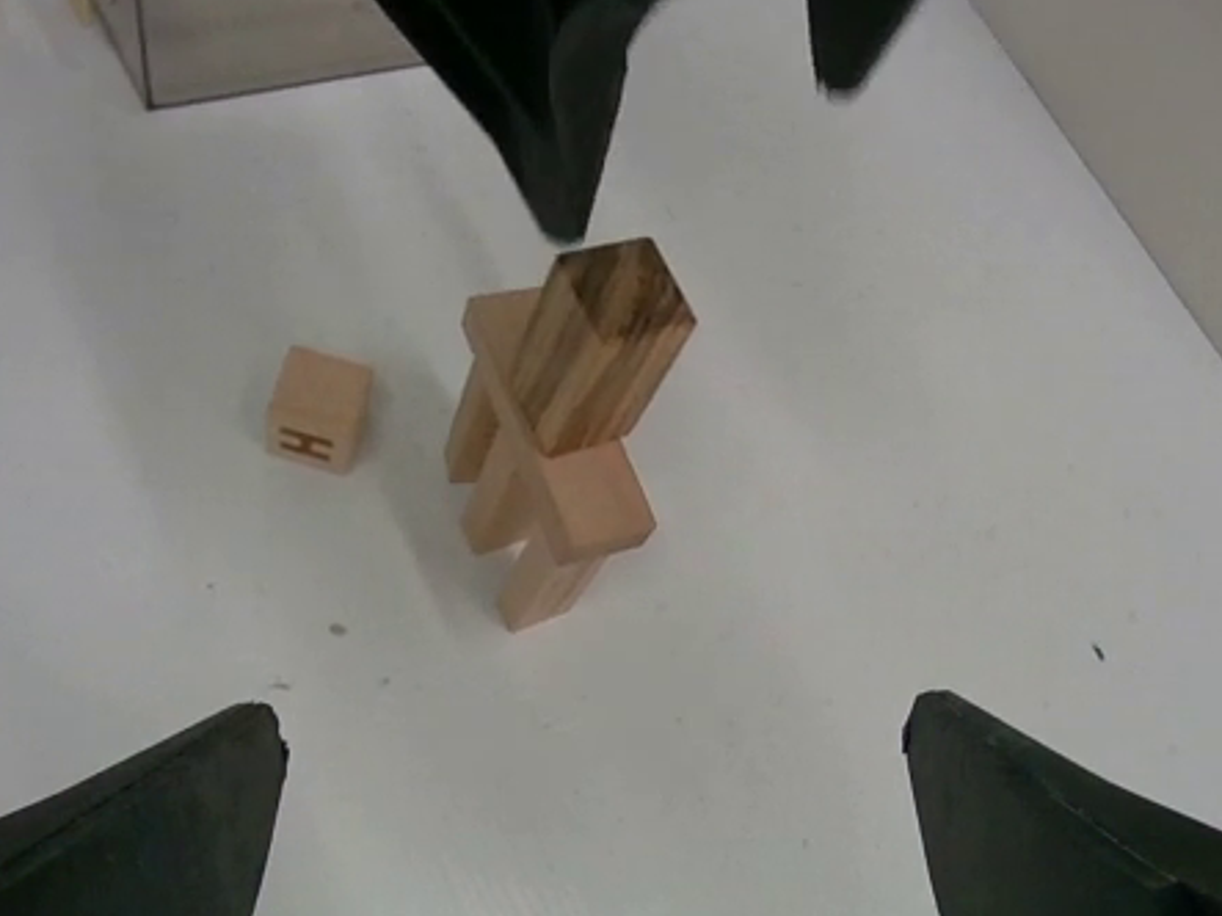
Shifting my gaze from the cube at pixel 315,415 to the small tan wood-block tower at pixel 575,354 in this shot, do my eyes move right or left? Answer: Right.
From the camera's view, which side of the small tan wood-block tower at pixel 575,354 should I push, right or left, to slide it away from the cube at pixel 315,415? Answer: Left.
